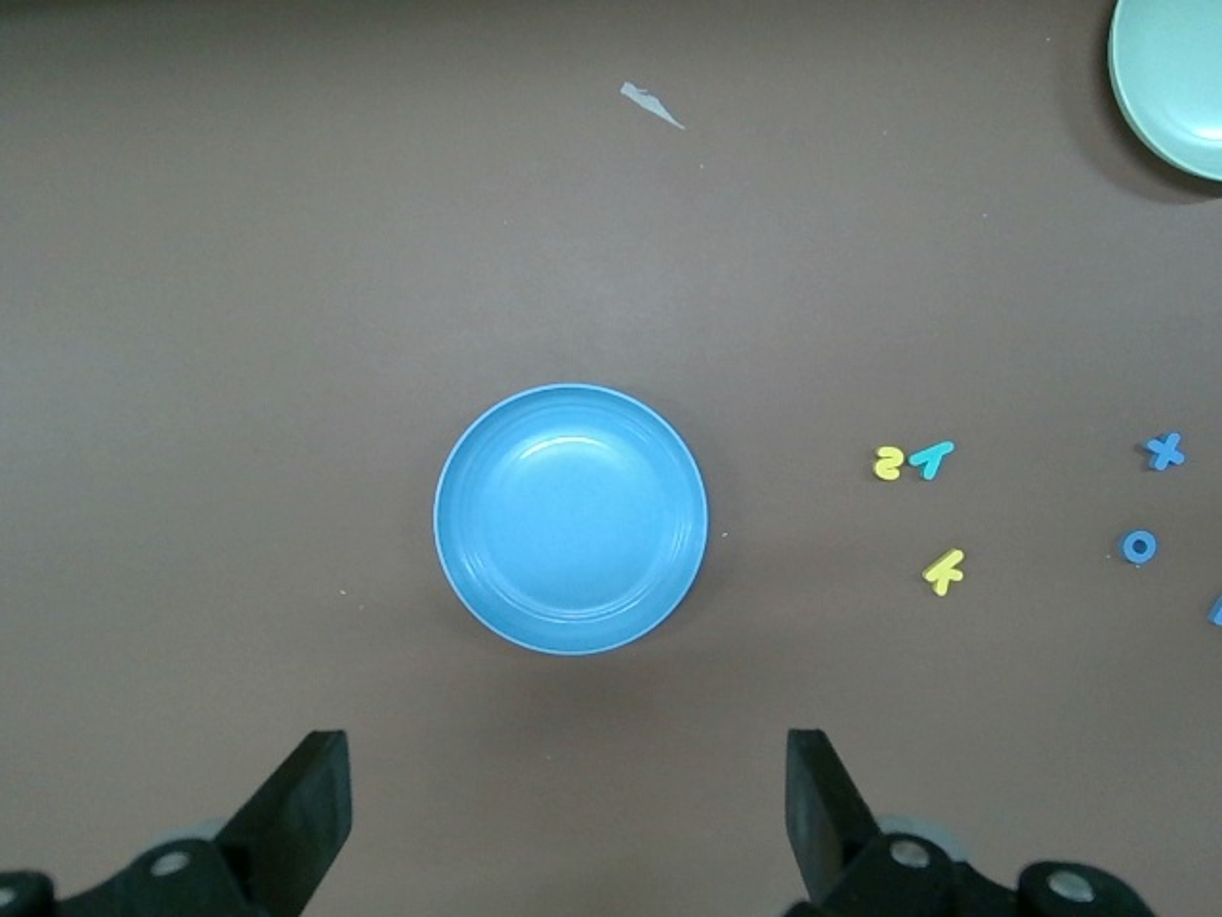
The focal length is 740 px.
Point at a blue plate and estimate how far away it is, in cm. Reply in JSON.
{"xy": [569, 511], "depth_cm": 55.2}
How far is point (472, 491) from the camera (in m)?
0.547
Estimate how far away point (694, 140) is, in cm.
54.2
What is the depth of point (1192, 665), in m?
0.566
